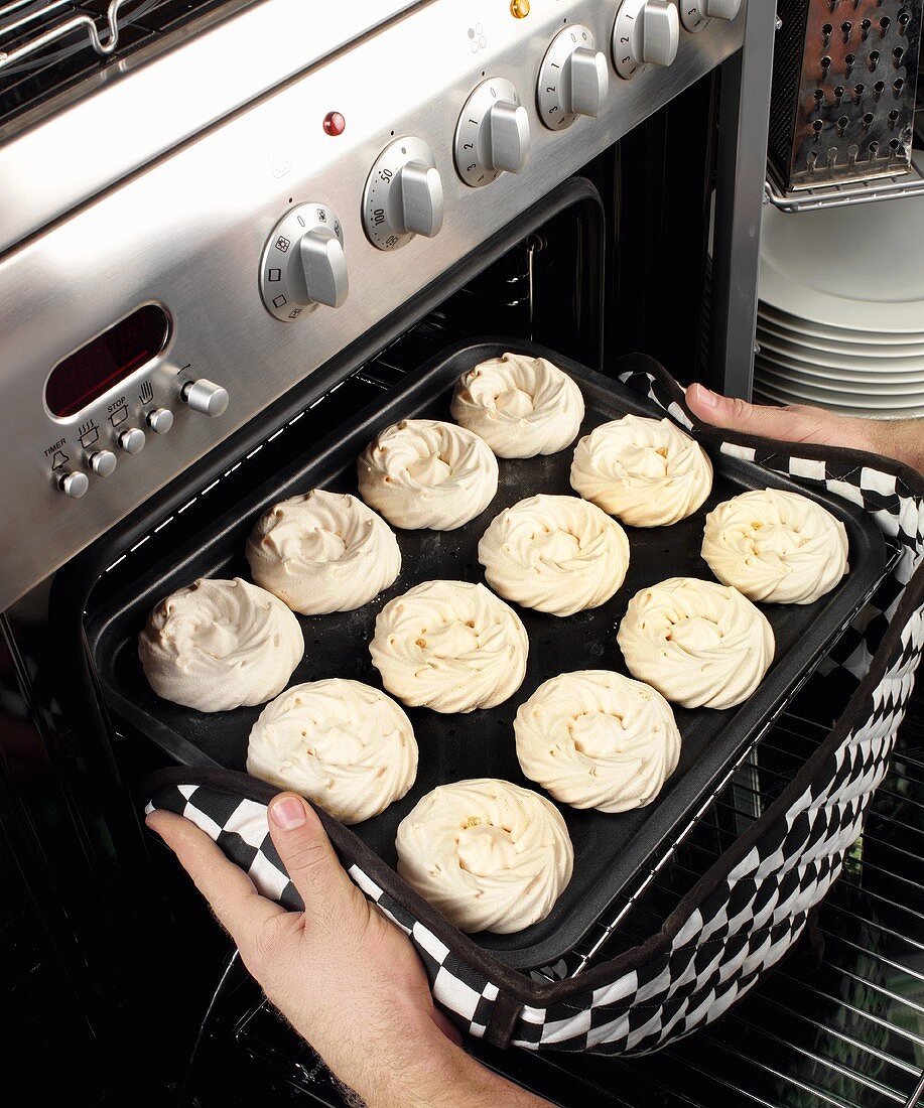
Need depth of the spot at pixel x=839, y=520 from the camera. 1102 mm.
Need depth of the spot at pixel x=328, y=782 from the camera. 937 mm.
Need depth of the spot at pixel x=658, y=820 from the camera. 957 mm.
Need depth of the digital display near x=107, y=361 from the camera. 807 mm.
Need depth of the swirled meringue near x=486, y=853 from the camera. 916 mm.
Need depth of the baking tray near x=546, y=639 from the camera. 1052 mm.
